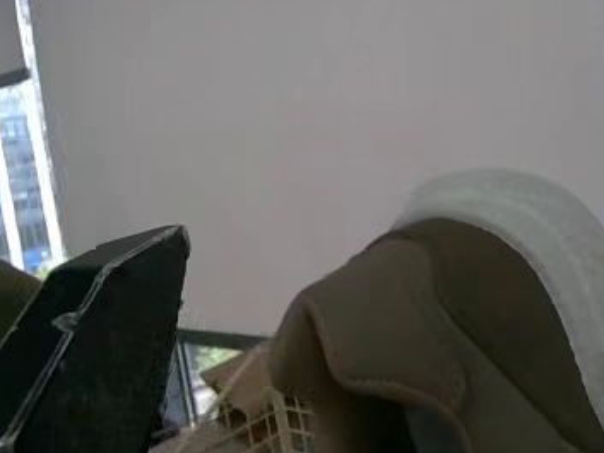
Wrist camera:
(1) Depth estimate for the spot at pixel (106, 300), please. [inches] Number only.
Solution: 3.0
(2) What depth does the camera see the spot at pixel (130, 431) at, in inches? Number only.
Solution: 3.2
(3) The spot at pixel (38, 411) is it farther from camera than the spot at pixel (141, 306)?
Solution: no
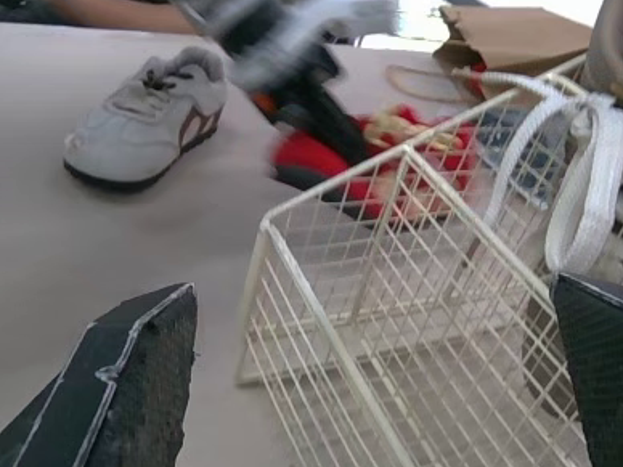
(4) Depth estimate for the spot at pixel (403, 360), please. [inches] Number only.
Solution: 14.4
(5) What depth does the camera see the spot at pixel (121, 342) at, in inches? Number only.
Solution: 3.0
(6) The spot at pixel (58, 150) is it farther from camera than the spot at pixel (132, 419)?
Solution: yes
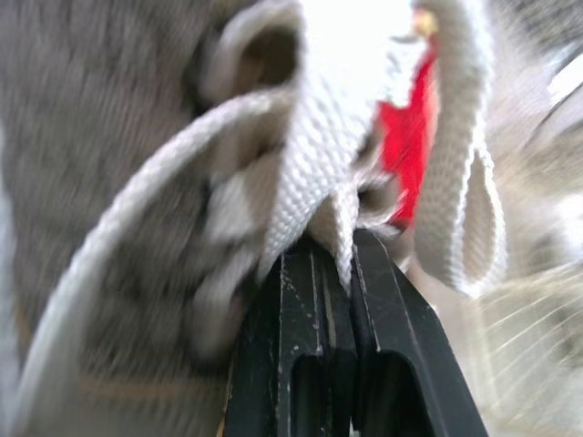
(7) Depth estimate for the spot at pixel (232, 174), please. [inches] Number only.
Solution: 3.0
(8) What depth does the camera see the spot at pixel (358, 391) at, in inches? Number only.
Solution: 2.4
